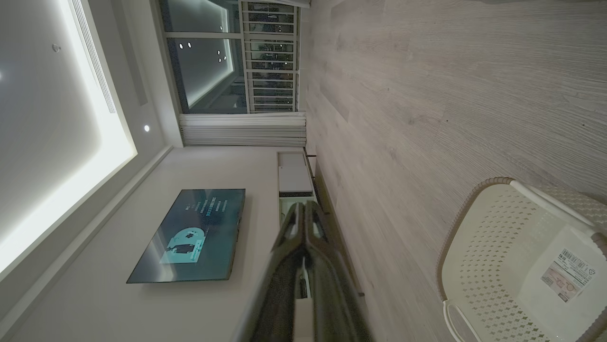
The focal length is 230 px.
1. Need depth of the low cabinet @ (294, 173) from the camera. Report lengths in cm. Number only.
254.9
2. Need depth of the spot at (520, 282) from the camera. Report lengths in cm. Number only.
46.2
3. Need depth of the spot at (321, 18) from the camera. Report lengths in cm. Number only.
255.0
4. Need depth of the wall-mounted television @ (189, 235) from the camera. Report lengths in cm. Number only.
205.8
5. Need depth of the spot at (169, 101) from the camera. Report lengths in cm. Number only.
385.1
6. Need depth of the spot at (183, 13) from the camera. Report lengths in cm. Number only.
380.8
